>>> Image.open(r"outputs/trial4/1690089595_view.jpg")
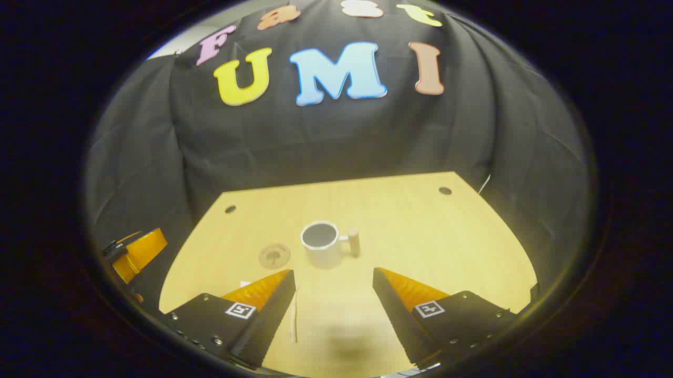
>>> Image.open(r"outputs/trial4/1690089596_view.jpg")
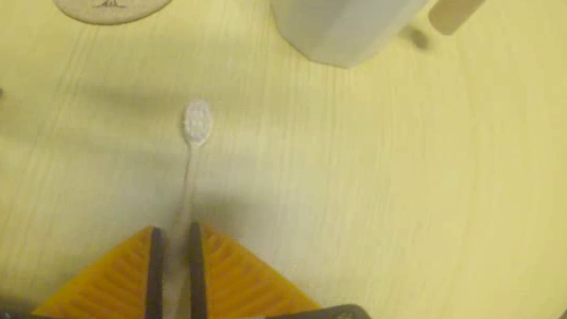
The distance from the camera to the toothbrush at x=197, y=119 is 0.168 m.
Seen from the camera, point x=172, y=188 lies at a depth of 0.161 m.
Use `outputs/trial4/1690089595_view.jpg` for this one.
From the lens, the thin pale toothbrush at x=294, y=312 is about 0.270 m away.
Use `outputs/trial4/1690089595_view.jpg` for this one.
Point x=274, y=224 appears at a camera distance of 0.504 m.
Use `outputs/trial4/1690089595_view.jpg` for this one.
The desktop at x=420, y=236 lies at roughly 0.397 m from the camera.
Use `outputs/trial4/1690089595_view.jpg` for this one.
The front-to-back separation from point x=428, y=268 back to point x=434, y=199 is 0.195 m.
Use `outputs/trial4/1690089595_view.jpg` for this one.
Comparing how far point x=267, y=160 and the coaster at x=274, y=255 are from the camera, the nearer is the coaster at x=274, y=255.
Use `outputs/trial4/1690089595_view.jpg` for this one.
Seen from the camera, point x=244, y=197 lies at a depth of 0.665 m.
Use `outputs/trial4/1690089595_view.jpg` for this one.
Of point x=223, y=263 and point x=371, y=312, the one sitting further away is point x=223, y=263.
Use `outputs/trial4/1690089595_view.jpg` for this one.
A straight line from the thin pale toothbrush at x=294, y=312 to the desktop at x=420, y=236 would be 0.359 m long.
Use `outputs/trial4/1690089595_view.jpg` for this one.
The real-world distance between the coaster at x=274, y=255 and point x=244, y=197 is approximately 0.388 m.
